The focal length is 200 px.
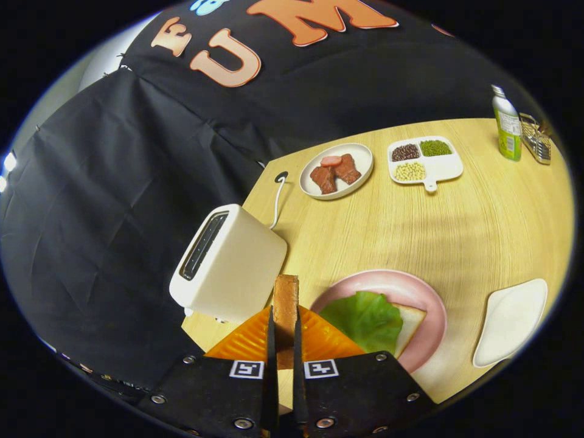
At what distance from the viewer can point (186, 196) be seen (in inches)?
35.84

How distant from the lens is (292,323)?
116 mm

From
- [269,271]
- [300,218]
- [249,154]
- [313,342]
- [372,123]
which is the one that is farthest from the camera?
[249,154]

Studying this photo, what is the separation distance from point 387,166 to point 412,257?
0.252 metres

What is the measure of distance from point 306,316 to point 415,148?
0.453m

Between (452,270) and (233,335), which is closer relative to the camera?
(233,335)

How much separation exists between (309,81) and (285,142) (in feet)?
1.353

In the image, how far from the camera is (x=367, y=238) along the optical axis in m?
0.339

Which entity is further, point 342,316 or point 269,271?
point 269,271

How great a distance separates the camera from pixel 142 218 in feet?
2.410

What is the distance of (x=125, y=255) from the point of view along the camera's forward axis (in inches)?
25.96

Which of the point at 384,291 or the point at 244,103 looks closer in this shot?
the point at 384,291

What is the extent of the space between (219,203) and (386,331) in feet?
3.372

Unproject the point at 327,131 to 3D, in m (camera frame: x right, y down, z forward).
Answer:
(0.146, -0.409, 0.735)

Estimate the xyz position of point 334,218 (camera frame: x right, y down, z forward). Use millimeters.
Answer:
(91, -1, 416)

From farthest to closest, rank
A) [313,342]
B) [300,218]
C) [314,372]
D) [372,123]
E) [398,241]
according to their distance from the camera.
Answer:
[372,123]
[300,218]
[398,241]
[313,342]
[314,372]

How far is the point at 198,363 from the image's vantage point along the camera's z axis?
0.056 m

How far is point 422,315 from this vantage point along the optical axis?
0.182 m

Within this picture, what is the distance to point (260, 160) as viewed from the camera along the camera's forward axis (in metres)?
1.078

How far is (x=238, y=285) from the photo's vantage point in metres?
0.313

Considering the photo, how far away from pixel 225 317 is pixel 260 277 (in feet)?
0.359

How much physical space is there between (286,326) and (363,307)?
0.579 feet

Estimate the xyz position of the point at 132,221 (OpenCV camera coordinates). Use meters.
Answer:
(-0.726, 0.002, 0.700)
